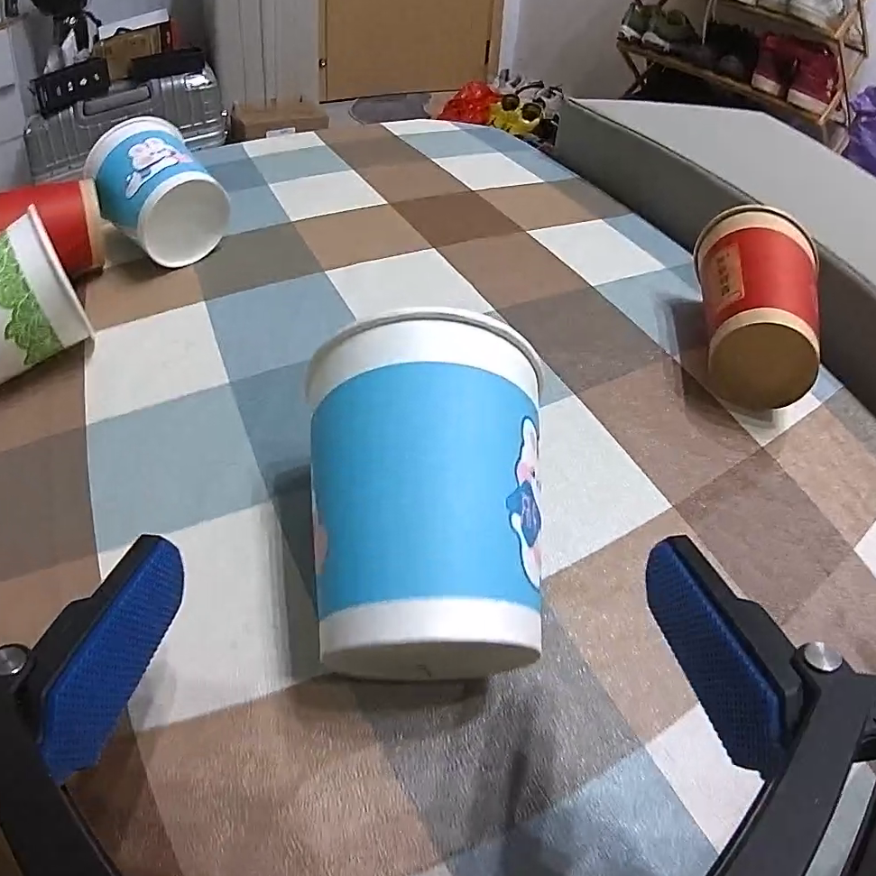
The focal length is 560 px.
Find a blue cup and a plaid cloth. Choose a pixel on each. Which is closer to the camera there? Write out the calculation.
Blue cup: at (426, 401), depth ≈ 13.2 cm
Plaid cloth: at (266, 797), depth ≈ 11.2 cm
Compare the depths: 11.2 < 13.2
Closer to the camera: plaid cloth
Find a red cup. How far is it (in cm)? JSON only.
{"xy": [757, 263], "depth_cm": 21.4}
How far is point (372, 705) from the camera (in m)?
0.14
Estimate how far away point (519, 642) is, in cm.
10.6
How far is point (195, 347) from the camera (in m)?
0.24
